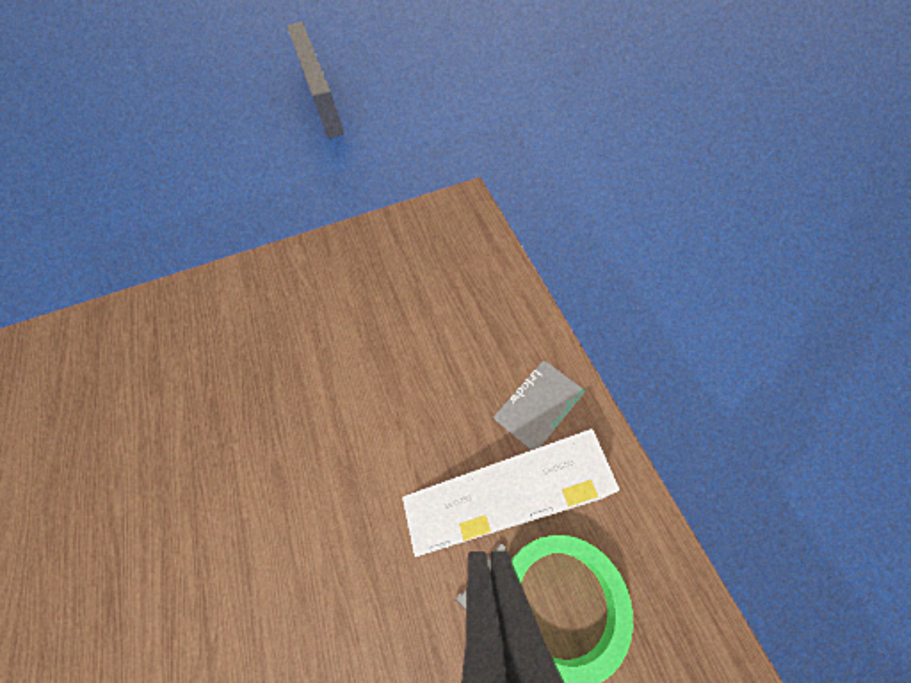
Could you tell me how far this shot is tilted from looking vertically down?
~28°

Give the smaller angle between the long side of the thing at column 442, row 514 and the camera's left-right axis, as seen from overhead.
~16°

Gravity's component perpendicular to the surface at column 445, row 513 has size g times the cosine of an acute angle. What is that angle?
~17°

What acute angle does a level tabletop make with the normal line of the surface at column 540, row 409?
~90°

